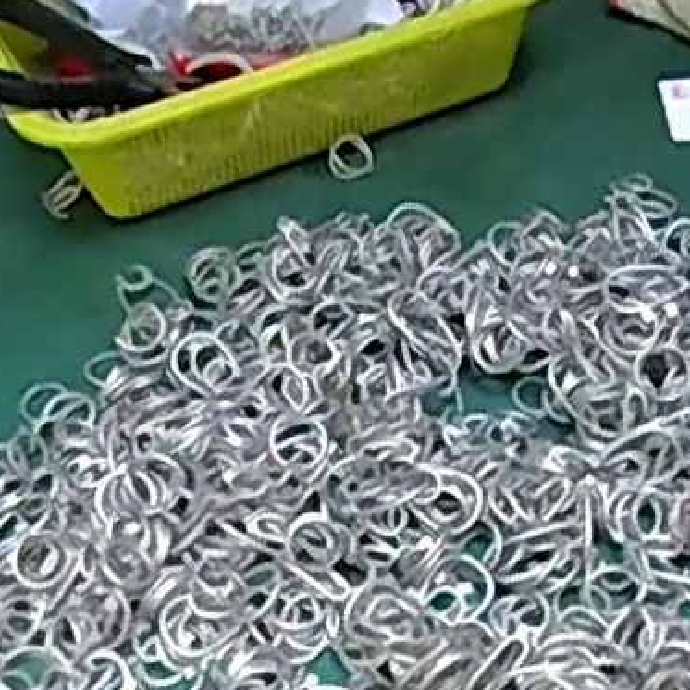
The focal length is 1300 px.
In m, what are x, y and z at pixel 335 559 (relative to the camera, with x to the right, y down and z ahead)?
(-0.003, 0.075, 0.452)

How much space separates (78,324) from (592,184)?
0.25 meters

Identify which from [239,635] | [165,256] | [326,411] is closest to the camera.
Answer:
[239,635]

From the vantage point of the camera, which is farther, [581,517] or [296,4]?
[296,4]

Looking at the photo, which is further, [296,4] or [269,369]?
[296,4]

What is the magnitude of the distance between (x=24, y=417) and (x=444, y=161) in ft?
0.80

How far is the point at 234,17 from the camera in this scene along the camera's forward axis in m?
0.64

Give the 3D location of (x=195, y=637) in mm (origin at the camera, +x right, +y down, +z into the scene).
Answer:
(-51, 100, 446)

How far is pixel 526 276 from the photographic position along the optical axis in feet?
1.74

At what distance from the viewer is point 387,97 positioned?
64.2cm

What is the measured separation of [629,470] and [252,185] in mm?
255

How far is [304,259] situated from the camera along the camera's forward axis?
22.23 inches

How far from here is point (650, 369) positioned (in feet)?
1.64

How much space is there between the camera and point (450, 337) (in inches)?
20.68

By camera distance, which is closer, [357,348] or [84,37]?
[357,348]

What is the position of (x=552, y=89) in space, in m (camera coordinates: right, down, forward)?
(0.110, -0.135, 0.684)

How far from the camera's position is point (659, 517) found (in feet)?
1.50

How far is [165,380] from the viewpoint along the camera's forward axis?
1.734 ft

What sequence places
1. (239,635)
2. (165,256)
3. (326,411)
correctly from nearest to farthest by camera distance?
(239,635), (326,411), (165,256)

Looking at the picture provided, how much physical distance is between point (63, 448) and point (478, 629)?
182mm

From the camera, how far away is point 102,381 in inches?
21.34

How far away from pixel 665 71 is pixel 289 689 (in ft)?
1.33

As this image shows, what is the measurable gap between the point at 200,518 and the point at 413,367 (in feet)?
0.35
